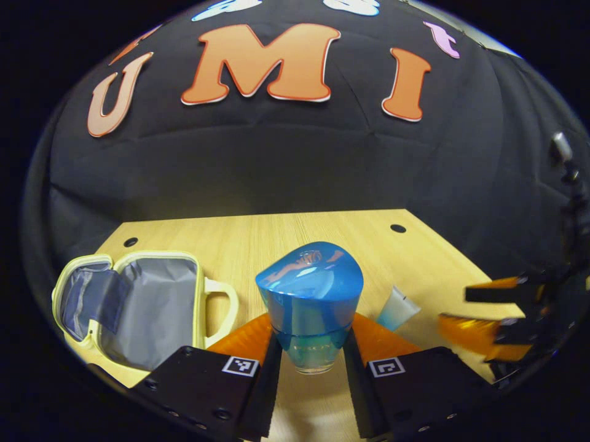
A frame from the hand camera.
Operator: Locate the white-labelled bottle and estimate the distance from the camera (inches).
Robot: The camera can't see the white-labelled bottle from here.
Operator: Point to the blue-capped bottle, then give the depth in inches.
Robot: 309,301, 2.8 inches
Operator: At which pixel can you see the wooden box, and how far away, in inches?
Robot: I don't see the wooden box anywhere in the frame.
